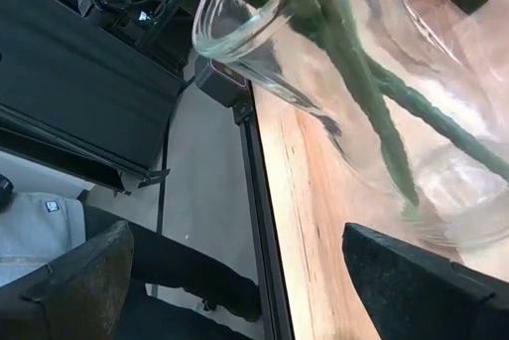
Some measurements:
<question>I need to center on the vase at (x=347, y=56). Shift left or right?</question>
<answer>Right</answer>
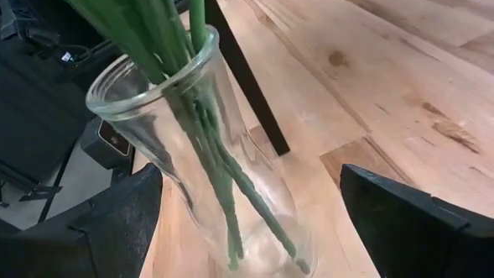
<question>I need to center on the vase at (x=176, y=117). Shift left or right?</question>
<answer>Left</answer>
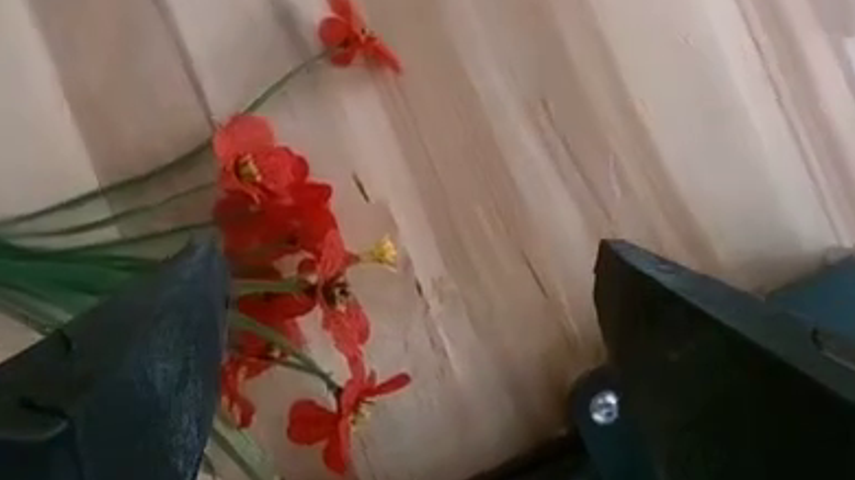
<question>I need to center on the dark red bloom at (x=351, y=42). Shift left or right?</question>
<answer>Left</answer>
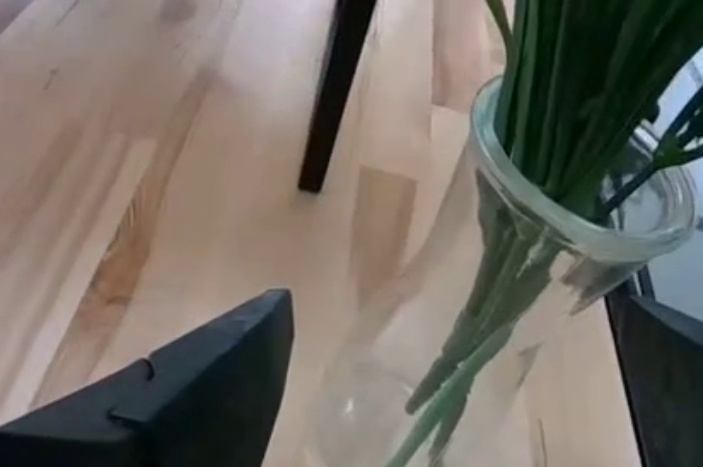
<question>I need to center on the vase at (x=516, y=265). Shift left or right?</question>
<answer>Right</answer>
